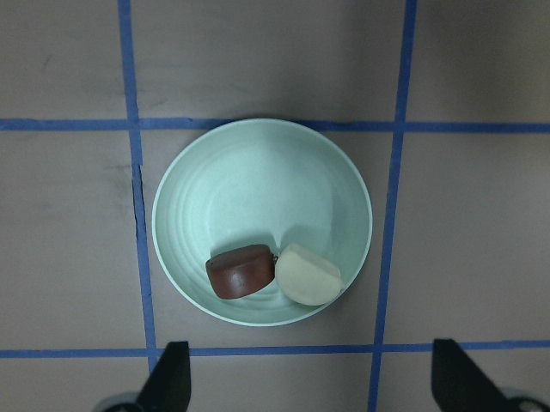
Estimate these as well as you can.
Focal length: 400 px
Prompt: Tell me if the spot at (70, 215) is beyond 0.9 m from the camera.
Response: no

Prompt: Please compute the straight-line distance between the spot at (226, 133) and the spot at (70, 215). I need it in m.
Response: roughly 0.178 m

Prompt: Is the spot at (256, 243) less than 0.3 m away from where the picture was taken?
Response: no

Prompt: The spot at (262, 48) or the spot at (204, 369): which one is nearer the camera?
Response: the spot at (262, 48)

